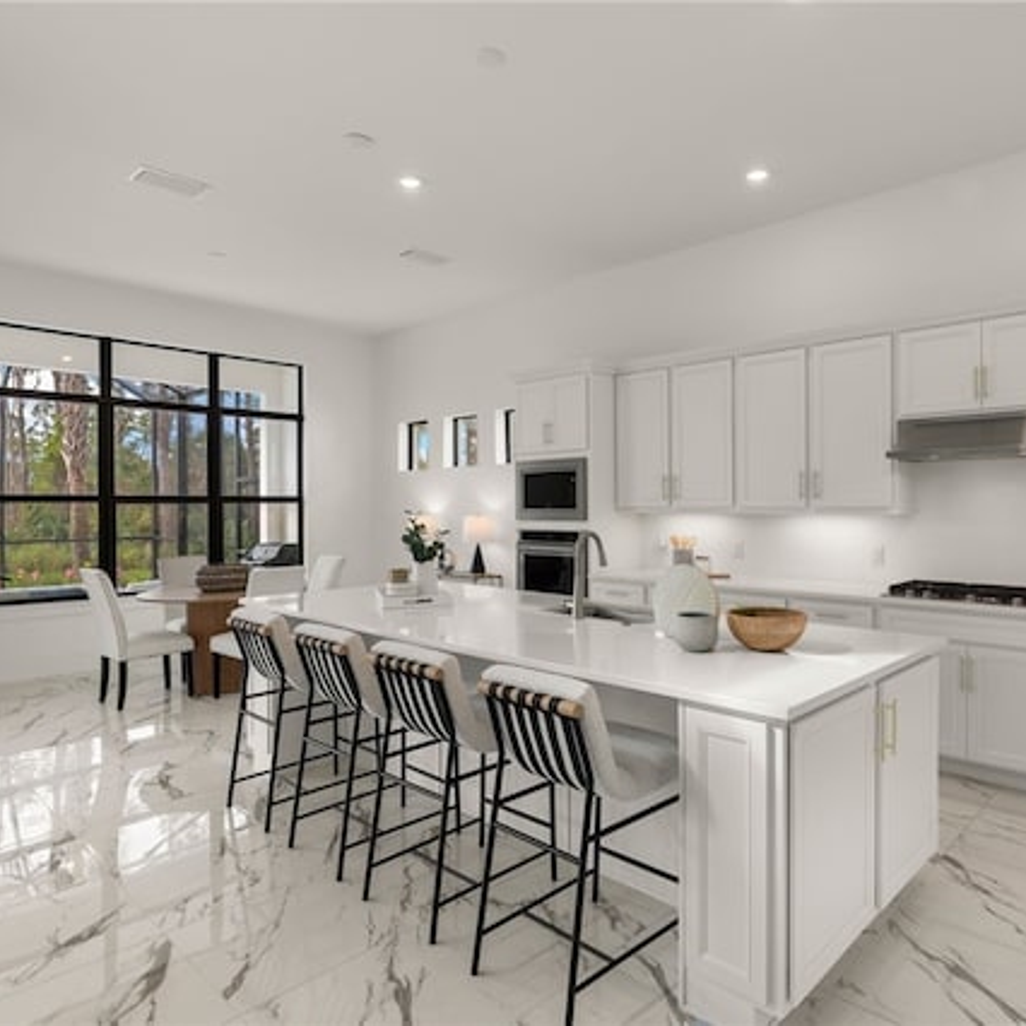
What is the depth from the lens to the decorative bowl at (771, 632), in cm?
242.8
